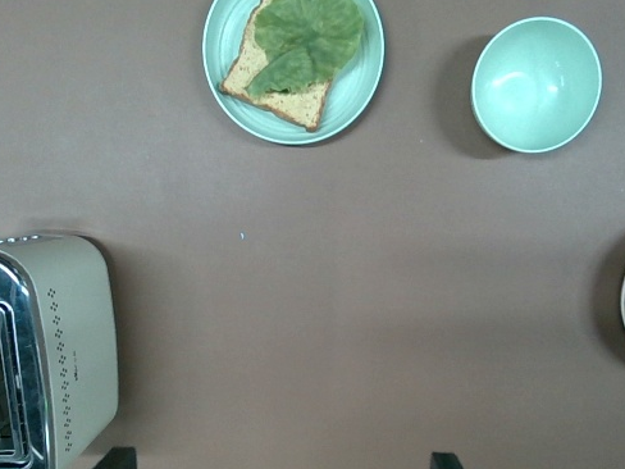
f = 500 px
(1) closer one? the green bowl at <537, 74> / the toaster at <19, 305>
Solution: The toaster
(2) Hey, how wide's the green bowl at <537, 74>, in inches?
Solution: 5.3in
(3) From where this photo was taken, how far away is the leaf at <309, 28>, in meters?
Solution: 0.528m
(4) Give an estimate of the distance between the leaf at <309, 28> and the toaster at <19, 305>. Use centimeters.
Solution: 40.0cm
